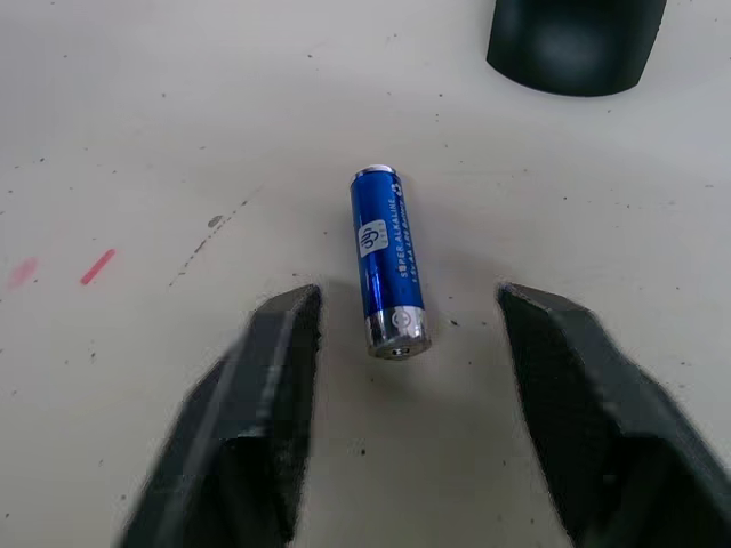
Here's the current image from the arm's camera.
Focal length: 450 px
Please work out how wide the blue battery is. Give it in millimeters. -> 13 millimeters.
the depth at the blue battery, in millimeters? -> 103 millimeters.
